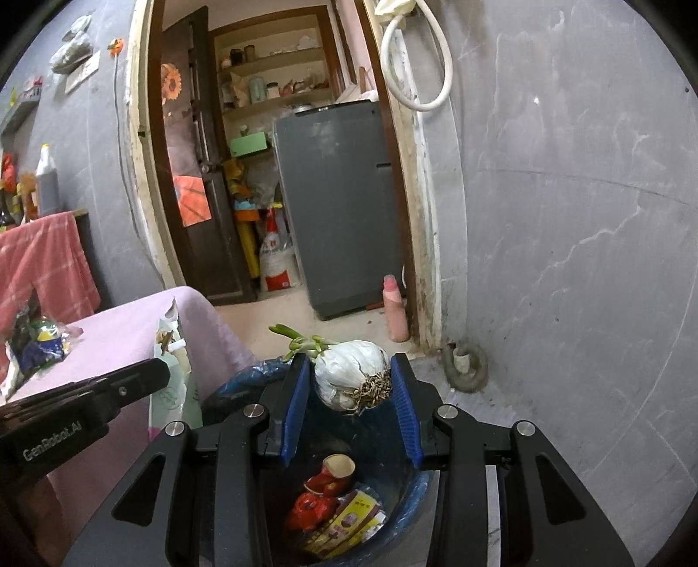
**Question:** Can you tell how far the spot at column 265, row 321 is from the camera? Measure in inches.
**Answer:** 48.5 inches

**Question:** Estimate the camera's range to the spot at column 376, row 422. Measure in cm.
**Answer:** 29.5 centimetres

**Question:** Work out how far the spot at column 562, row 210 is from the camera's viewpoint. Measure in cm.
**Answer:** 31.6 centimetres

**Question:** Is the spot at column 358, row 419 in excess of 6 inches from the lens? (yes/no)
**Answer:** yes

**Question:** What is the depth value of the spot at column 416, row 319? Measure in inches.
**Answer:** 32.6 inches

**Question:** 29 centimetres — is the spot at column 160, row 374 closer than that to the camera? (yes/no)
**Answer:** yes

